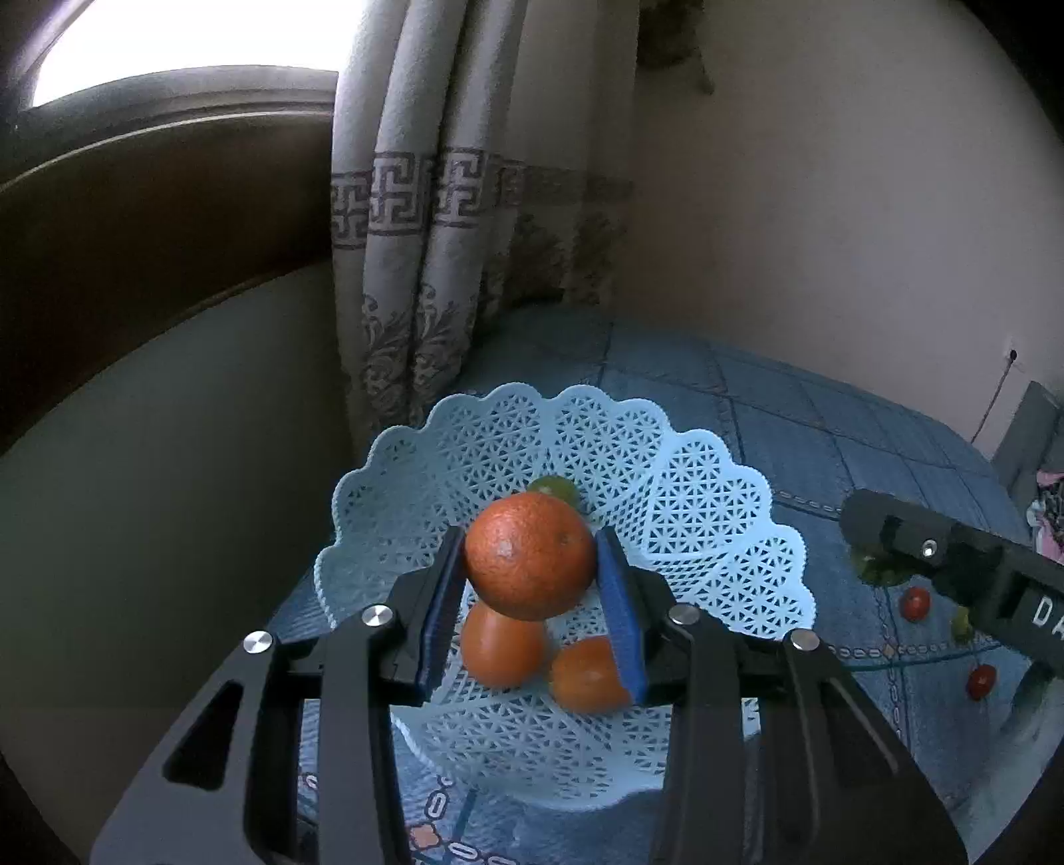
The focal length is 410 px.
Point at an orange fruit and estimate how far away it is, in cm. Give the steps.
Pixel: (530, 547)
Opposite edges: (469, 574), (591, 537)
Size in pixels = √((591 − 469)² + (574 − 537)²) = 127 px
Actual size ≈ 3.5 cm
Depth = focal length × actual size / size in pixels = 410 × 3.5 / 127 = 11.3 cm
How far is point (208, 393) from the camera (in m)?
0.192
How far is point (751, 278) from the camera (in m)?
0.970
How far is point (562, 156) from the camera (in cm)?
44.7
